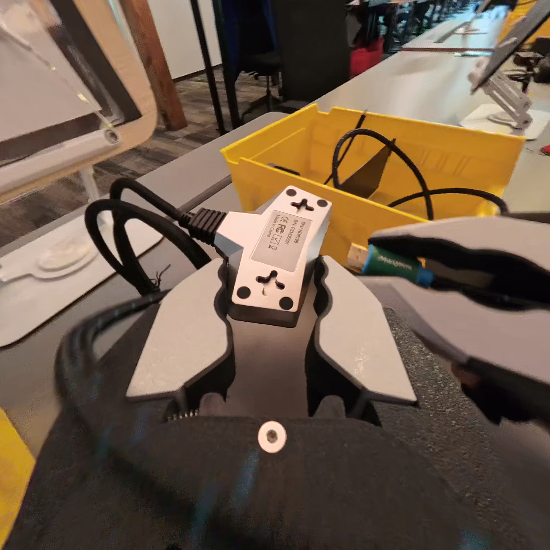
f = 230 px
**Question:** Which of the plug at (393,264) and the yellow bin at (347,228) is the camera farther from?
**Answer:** The yellow bin is farther.

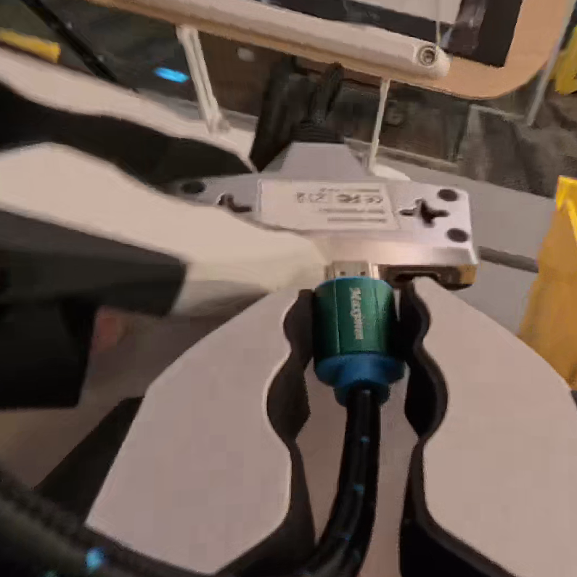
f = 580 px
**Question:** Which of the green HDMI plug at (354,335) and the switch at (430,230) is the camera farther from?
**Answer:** The switch is farther.

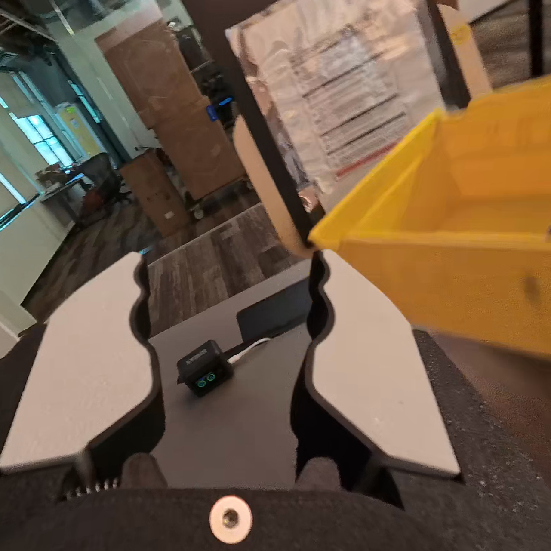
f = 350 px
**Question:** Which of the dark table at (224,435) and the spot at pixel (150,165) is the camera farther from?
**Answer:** The spot at pixel (150,165) is farther.

